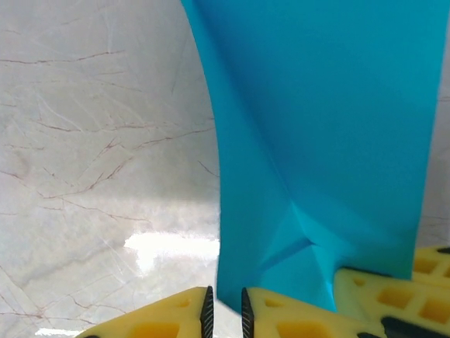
the layered teal paper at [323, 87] sideways correction - Right 3.3 cm.
fingertip approach distance the layered teal paper - 4.0 cm.
Cam view up-or-down from the tool axis for the layered teal paper - Up.
